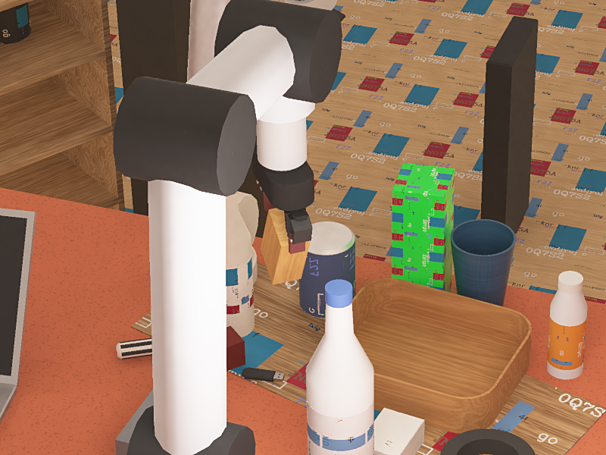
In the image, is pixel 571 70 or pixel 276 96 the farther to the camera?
pixel 571 70

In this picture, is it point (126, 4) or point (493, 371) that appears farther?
point (126, 4)

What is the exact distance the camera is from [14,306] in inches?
98.71

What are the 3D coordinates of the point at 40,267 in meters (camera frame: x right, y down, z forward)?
(-0.358, 0.054, 2.736)

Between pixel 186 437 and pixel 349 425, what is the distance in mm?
228

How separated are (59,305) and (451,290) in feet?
1.710

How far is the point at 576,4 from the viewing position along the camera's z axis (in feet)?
17.083

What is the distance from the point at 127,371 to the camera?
8.340 feet

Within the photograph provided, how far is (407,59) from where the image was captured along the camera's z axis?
196.44 inches

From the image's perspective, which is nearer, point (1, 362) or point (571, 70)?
point (1, 362)

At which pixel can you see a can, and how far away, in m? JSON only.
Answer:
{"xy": [326, 265], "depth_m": 2.567}

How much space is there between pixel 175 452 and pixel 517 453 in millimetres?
470

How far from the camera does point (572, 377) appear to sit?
2.510m

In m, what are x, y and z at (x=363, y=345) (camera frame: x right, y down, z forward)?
(0.078, 0.151, 2.569)

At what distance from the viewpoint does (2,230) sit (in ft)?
8.240

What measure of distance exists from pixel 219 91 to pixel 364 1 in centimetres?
335.0

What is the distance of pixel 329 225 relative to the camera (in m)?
2.606

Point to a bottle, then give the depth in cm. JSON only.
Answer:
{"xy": [339, 384], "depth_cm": 220.3}

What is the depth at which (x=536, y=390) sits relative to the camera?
249.1cm
